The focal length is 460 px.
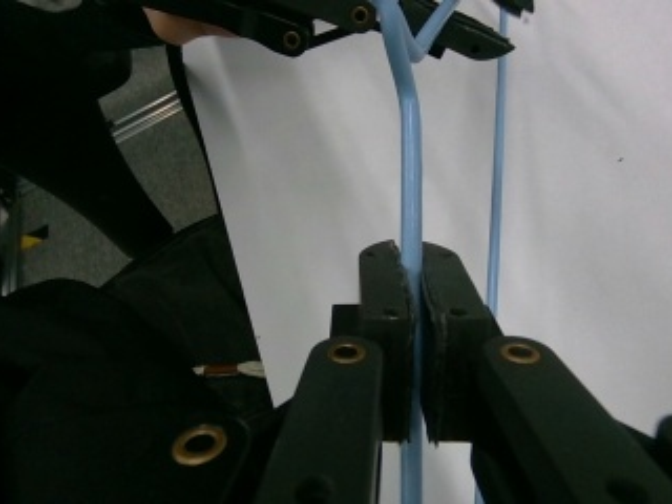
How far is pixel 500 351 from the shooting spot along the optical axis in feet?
0.230

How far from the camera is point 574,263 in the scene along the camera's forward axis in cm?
20.1

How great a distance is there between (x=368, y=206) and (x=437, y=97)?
0.081m

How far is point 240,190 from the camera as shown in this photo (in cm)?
28.1

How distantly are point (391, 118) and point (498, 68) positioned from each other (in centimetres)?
6.9

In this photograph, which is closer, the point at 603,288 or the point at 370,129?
the point at 603,288

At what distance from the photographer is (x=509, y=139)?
23.9 centimetres

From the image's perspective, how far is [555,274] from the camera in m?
0.202

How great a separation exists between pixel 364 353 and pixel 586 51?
25.9 cm

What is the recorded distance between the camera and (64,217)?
50.26 inches

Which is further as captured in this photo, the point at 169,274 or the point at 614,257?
the point at 169,274

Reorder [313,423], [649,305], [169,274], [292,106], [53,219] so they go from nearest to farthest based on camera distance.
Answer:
1. [313,423]
2. [649,305]
3. [292,106]
4. [169,274]
5. [53,219]

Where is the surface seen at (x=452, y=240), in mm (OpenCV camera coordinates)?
(58, -6, 225)

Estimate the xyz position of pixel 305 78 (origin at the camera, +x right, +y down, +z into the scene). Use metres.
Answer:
(-0.020, -0.116, 0.307)

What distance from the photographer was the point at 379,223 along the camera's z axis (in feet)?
0.794

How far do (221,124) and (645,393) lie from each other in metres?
0.281

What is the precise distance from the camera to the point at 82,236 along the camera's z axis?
122.6 centimetres
